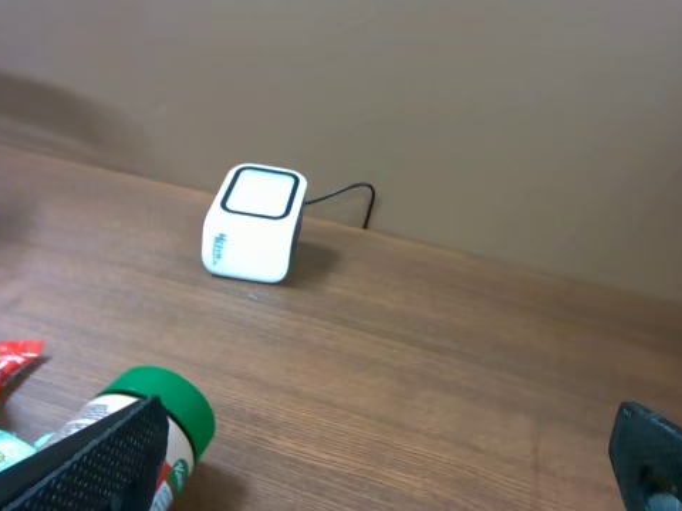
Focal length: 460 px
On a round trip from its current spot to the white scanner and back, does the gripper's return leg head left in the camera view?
no
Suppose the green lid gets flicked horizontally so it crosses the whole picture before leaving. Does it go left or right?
right
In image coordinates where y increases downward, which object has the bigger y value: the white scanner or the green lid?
the green lid
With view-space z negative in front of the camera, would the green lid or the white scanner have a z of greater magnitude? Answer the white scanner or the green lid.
the white scanner
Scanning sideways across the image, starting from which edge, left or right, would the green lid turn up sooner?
left
